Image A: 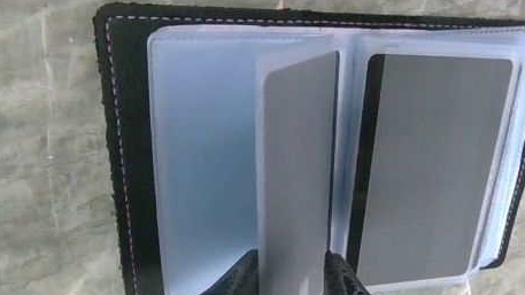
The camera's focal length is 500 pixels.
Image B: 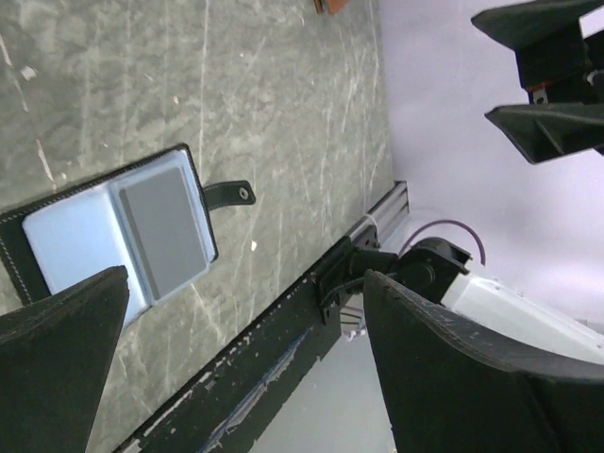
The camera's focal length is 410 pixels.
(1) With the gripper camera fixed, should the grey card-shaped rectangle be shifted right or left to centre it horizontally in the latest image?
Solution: right
